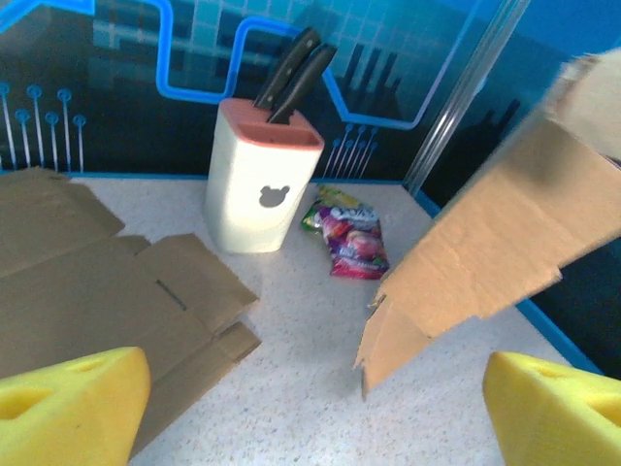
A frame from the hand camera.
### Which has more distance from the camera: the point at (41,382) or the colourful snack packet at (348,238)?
colourful snack packet at (348,238)

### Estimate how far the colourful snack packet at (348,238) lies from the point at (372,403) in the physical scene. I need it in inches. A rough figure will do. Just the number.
11

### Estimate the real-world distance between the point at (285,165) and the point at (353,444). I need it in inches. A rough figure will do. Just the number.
14

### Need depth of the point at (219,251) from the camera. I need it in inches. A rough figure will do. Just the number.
23

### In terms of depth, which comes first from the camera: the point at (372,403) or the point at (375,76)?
point at (372,403)

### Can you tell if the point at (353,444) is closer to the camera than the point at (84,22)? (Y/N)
Y

